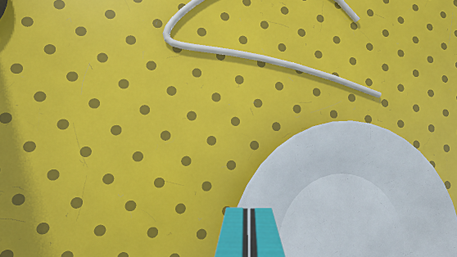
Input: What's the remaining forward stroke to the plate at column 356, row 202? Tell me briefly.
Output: 14.1 centimeters or so.
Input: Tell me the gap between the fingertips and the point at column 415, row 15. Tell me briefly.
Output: Around 32.8 centimeters, I'd say.
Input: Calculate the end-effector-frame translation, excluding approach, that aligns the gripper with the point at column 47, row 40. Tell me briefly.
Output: Just 16.2 centimeters left and 8.0 centimeters up.
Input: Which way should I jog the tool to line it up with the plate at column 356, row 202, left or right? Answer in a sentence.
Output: I'd say right.
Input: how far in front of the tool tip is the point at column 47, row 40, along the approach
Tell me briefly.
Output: 13.1 centimeters in the pointing direction.
